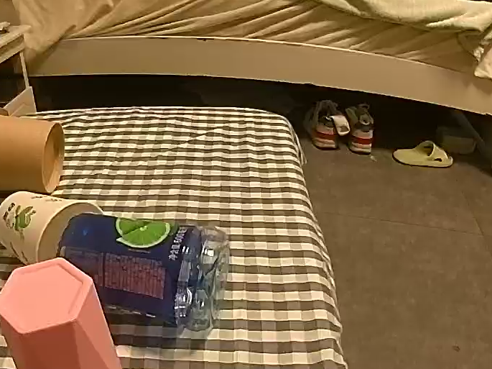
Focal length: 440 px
Which would a tape measure from the camera show a smaller reading for, the brown paper cup at (7, 152) or the pink cup at (47, 308)?
Answer: The pink cup.
If a ripple spread out evenly in all directions from the camera, which object would it pass first, the pink cup at (47, 308) or the brown paper cup at (7, 152)?
Answer: The pink cup.
Loading items starting from the right side of the image, is the pink cup at (47, 308) loaded after or before the blue bottle at (159, 270)?
Answer: After.
Is it false or true that the blue bottle at (159, 270) lies on the side of the brown paper cup at (7, 152) opposite the right?
Answer: False.
Which direction, left or right, would you tug the brown paper cup at (7, 152) to get it nearer the middle of the image?
Answer: Right.
